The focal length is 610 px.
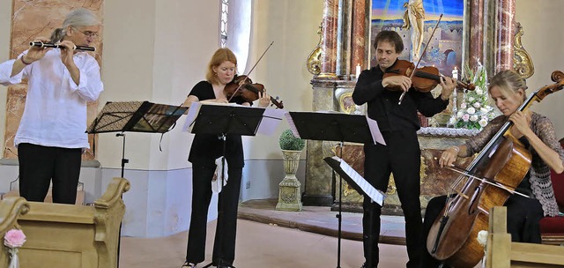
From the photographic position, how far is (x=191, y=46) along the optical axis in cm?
623

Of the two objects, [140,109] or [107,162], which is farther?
[107,162]

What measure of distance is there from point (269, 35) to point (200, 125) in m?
5.32

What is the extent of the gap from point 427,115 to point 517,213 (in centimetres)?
99

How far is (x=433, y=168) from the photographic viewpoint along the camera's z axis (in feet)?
23.9

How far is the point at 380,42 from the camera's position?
160 inches

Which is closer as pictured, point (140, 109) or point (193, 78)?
point (140, 109)

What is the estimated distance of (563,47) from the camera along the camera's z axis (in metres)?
8.45

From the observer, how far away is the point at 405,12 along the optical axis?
8.35m

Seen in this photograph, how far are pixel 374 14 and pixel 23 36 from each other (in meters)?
4.71

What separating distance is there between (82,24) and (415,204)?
2.38 m

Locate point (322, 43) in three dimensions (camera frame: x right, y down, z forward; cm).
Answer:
(56, -125, 846)

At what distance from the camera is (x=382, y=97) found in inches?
163

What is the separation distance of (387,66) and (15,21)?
3600mm

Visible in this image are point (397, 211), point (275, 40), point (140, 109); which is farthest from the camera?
point (275, 40)

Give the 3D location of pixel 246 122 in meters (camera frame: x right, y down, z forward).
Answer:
(-0.22, -0.07, 3.73)

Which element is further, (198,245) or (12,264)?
(198,245)

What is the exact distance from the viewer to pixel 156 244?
17.4ft

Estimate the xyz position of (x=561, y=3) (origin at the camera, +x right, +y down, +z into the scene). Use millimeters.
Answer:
(3899, -1811, 8508)

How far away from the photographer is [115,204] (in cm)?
220

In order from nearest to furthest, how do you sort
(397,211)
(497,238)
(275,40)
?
1. (497,238)
2. (397,211)
3. (275,40)

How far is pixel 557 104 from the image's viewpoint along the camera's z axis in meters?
8.38

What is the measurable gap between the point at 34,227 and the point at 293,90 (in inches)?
269
